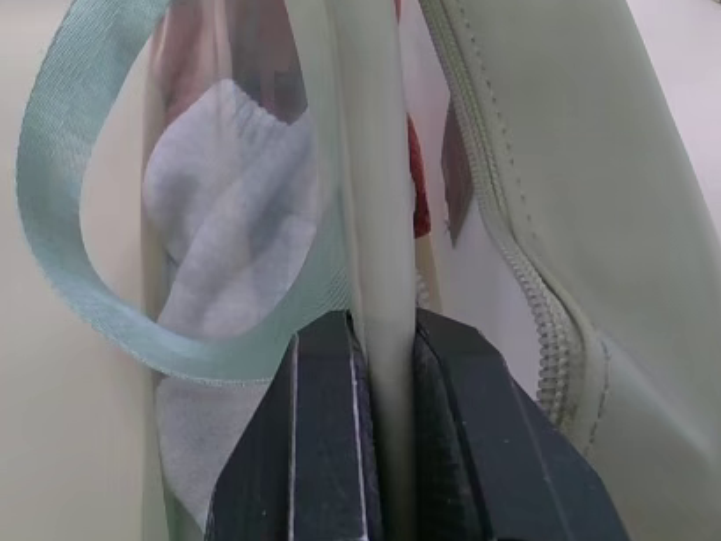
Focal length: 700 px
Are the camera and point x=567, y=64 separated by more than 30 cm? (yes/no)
No.

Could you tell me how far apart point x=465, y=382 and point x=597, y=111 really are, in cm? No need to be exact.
~7 cm.

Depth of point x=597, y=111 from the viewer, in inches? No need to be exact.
~5 in.

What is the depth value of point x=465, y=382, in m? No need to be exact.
~0.07 m.

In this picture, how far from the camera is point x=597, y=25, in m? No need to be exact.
~0.13 m.

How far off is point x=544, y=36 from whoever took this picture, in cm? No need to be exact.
~13 cm.

